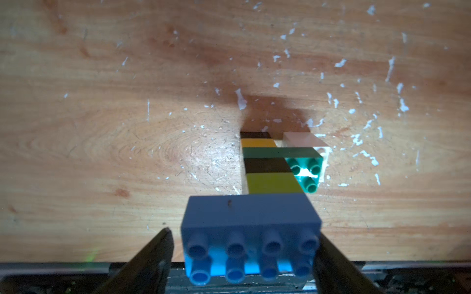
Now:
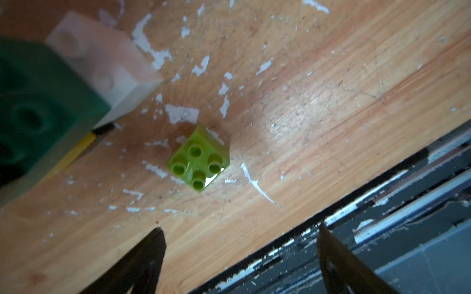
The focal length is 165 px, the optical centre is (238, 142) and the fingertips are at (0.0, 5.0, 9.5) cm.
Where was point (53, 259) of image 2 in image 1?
[147, 190]
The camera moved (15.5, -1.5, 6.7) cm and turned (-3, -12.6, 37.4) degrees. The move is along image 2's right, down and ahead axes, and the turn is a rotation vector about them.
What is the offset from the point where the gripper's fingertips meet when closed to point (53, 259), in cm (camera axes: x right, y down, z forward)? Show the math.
Same point in image 1: (147, 190)
Lens distortion: small
Corrected for the turn = (147, 190) rotated by (3, 12.6, -37.4) degrees = (229, 209)
Disparity in x = 229 − 53 = 176 px
Pixels from centre = 229 − 238 = -9 px
Depth = (focal length × move right − pixels from centre × move ahead) ÷ disparity = (165 × 15.5 − (-9) × 6.7) ÷ 176 = (2557.5 − (-60.3)) ÷ 176 = 2617.8 ÷ 176 = 14.9 cm
Right of the camera ≈ -16.8 cm
Down from the camera ≈ 9.9 cm
Offset = (right, down, depth) − fingertips = (-16.8, 9.9, 14.9) − (0.0, 5.0, 9.5) = (-16.8, 4.9, 5.4) cm
If I closed now, would that point be between the fingertips? no
